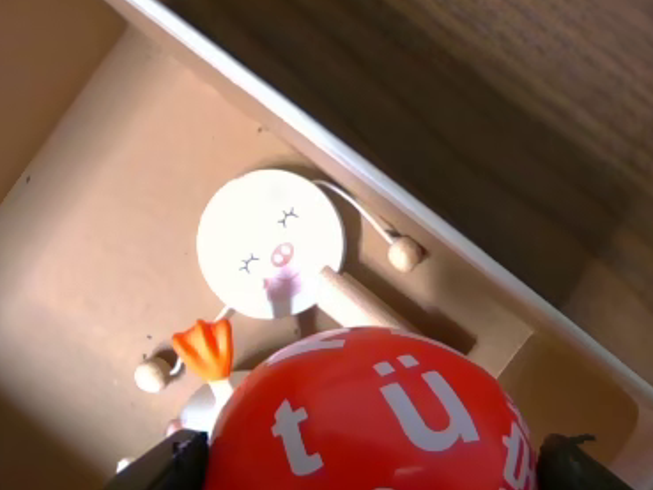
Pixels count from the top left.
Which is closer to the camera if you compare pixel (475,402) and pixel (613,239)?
Pixel (475,402)
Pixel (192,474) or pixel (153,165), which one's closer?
Pixel (192,474)
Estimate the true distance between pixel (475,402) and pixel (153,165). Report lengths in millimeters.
161 millimetres
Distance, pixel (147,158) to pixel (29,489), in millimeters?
131 millimetres
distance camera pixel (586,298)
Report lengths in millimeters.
195 millimetres
